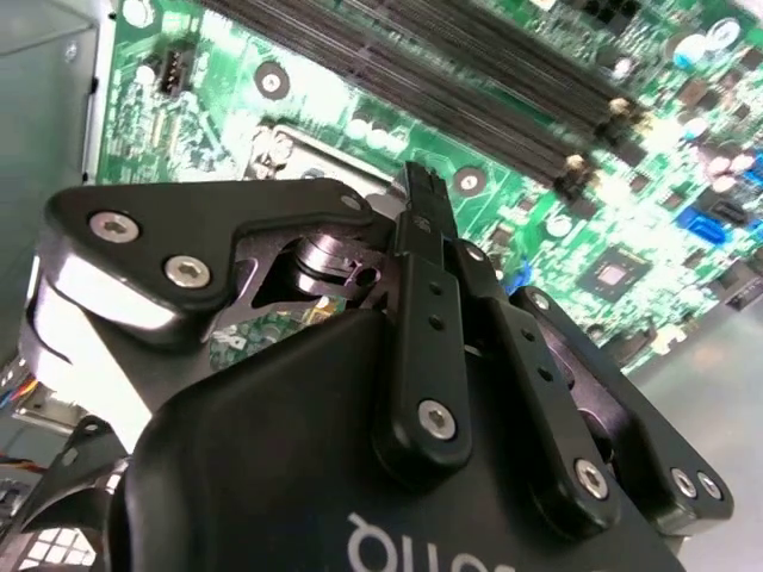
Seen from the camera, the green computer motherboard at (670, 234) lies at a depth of 177 mm.
